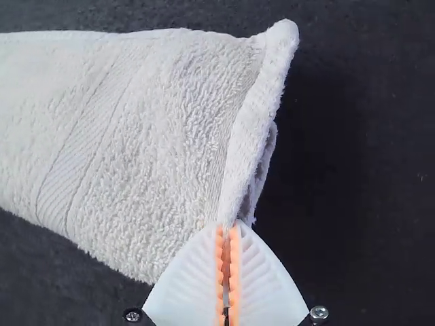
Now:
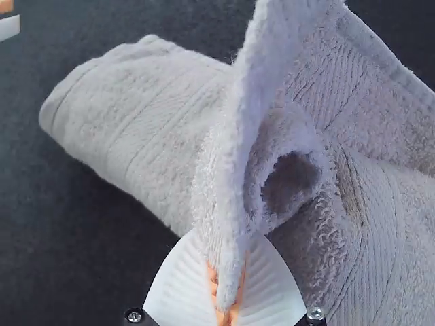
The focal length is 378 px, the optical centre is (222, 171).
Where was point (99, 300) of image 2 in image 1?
out of view
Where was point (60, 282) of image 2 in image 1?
out of view
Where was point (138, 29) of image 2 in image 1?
out of view
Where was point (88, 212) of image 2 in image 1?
out of view
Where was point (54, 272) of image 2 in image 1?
out of view
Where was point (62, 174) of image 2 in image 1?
out of view
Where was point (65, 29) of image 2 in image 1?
out of view
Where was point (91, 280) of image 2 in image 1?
out of view
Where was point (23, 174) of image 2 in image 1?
out of view
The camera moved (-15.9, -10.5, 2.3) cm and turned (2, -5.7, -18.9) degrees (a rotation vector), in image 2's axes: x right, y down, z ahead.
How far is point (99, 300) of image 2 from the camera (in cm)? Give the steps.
Same point in image 1: out of view, so can't triangulate
Estimated depth ~ 23.0 cm
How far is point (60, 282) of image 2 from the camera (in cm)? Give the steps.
Same point in image 1: out of view, so can't triangulate
Estimated depth ~ 24.6 cm
